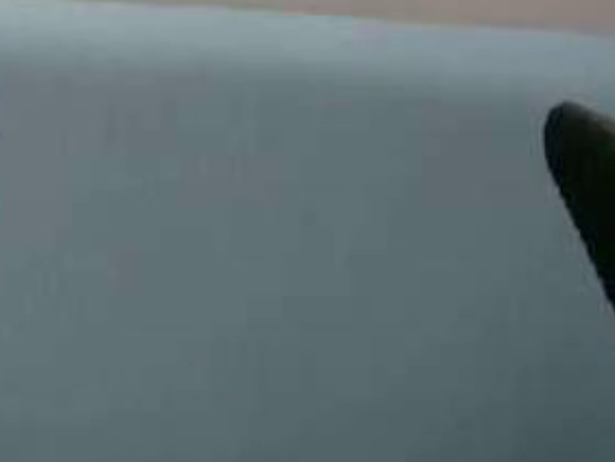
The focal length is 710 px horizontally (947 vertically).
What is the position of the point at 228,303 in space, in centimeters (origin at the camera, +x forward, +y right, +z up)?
(36.2, -4.1, -2.7)

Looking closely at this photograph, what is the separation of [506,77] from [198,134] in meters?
0.155

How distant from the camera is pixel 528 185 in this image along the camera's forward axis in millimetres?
370

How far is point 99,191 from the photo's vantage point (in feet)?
1.112

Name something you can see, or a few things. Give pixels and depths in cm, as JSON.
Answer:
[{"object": "sofa backrest", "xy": [257, 255], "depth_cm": 35.6}]

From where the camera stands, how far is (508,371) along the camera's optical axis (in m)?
0.387

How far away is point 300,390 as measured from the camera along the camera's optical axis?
15.07 inches

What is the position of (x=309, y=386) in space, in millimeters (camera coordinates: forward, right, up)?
(383, -1, -60)

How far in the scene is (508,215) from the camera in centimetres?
37.0

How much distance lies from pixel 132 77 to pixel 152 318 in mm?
93

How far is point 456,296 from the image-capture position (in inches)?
14.70

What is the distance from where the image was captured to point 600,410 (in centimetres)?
40.2

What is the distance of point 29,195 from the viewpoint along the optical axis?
33.5cm

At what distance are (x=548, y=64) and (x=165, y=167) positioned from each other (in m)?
0.197

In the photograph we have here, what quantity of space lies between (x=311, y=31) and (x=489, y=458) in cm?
19.4
